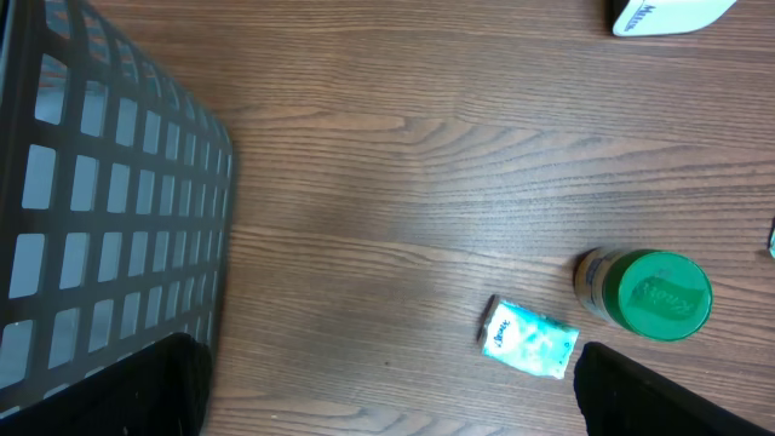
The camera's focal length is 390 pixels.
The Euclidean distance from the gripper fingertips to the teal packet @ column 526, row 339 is 28 centimetres.
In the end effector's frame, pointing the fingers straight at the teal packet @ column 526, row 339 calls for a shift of 12 centimetres right and 17 centimetres down.
